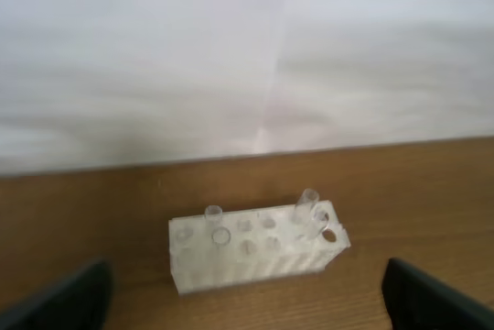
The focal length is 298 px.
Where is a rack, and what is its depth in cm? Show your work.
Position in the image: (256, 249)
Opposite edges: (169, 254), (342, 225)
Span in the image = sqrt((342 - 169)^2 + (254 - 225)^2) = 175 px
Physical span: about 18.2 cm
Distance = focal length * physical span / span in the image = 298 * 18.2 / 175 = 31.0 cm
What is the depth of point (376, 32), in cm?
33.3
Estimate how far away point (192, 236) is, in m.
0.294
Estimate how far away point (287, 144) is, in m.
0.473
